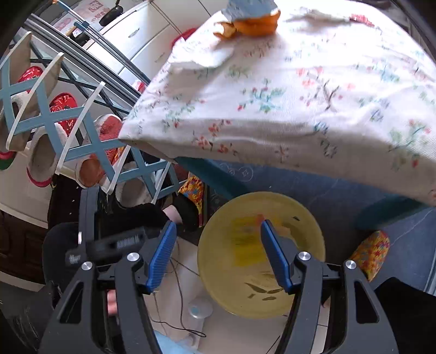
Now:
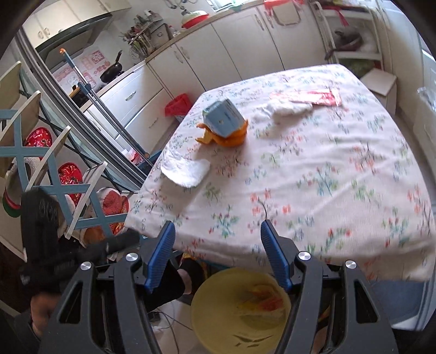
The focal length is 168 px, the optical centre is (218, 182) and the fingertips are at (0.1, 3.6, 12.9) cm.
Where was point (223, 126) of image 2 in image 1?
[252, 7]
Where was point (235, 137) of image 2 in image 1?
[266, 24]
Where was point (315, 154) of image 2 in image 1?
[365, 50]
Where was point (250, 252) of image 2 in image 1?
[311, 131]
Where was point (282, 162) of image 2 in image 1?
[328, 48]
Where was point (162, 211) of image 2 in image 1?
[167, 104]
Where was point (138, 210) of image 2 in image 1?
[137, 114]
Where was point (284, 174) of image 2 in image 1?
[334, 57]
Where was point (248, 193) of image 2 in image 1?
[292, 68]
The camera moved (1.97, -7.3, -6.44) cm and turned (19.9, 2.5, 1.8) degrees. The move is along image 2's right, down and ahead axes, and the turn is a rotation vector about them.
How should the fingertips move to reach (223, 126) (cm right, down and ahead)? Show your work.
Match in image 1: (252, 7)
Lens distortion: too large to triangulate
Depth: about 23.4 cm
Right of the camera: about 0.8 cm
Down from the camera: about -8.1 cm
From the fingertips = (right, down, depth) - fingertips = (0.8, -8.1, 23.4) - (0.1, 3.6, 12.9) = (0.7, -11.7, 10.5) cm
Between the fingers? no
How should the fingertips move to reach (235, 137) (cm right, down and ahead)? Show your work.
Match in image 1: (266, 24)
Lens distortion: too large to triangulate
Depth: about 26.2 cm
Right of the camera: about 2.9 cm
Down from the camera: about -7.1 cm
From the fingertips = (right, down, depth) - fingertips = (2.9, -7.1, 26.2) - (0.1, 3.6, 12.9) = (2.8, -10.7, 13.3) cm
Between the fingers? no
